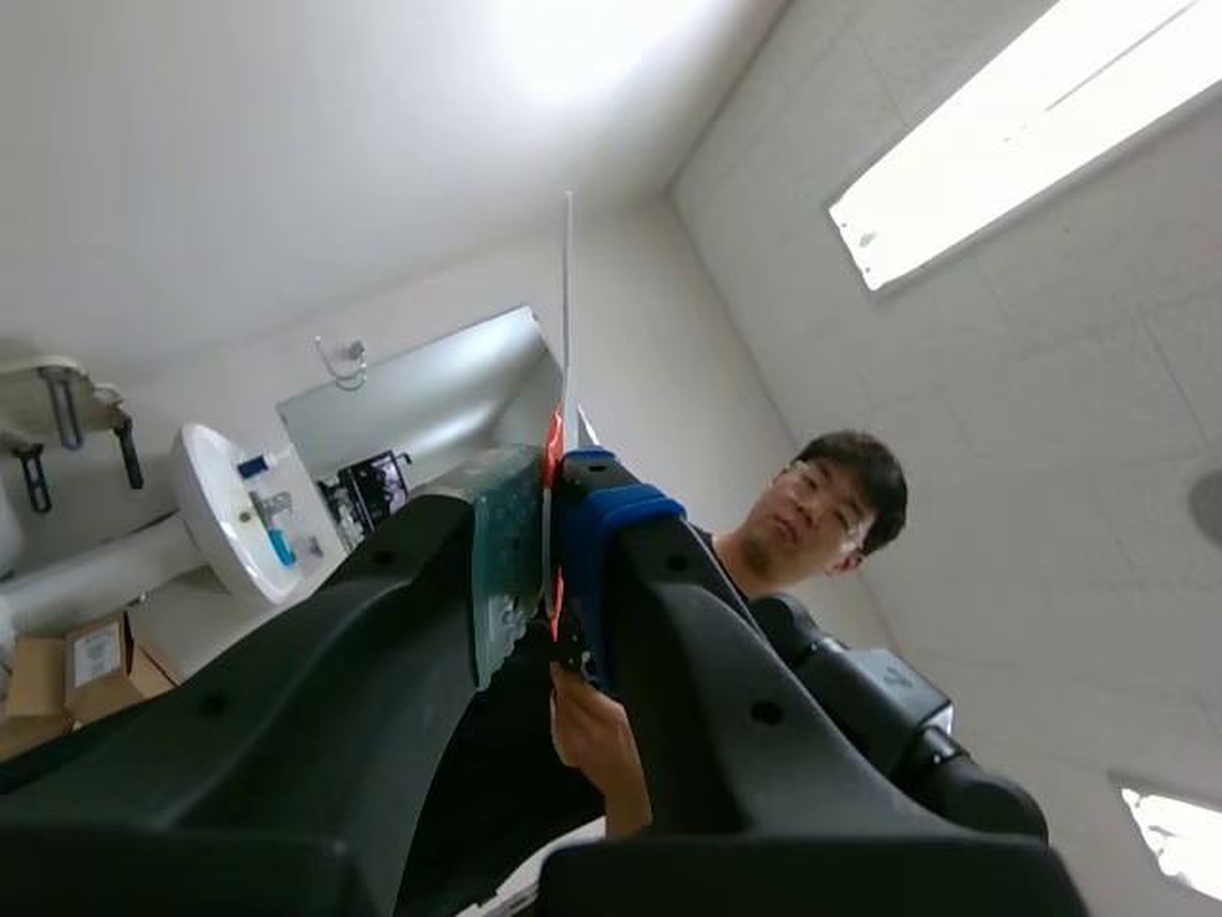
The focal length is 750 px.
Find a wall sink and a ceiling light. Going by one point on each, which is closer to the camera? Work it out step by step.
Wall sink: at (233, 501), depth: about 205.9 cm
Ceiling light: at (1011, 132), depth: about 143.9 cm
Depths: 143.9 < 205.9
Closer to the camera: ceiling light
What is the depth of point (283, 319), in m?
2.188
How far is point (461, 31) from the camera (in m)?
1.370
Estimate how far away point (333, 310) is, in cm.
229.4
